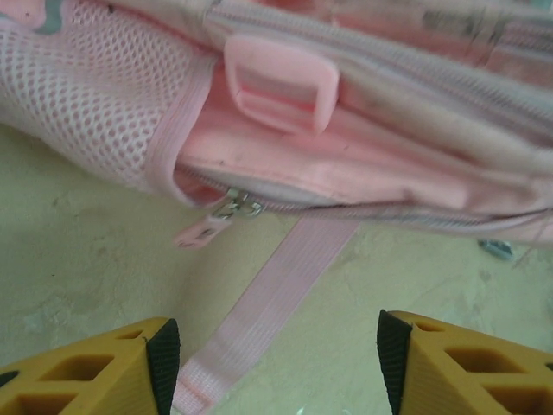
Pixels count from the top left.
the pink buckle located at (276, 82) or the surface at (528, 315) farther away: The surface at (528, 315).
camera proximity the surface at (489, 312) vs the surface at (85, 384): The surface at (85, 384).
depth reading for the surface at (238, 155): 107 millimetres.
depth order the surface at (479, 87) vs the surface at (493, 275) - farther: The surface at (493, 275).
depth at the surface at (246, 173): 106 millimetres.
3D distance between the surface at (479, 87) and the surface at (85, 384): 116 millimetres.
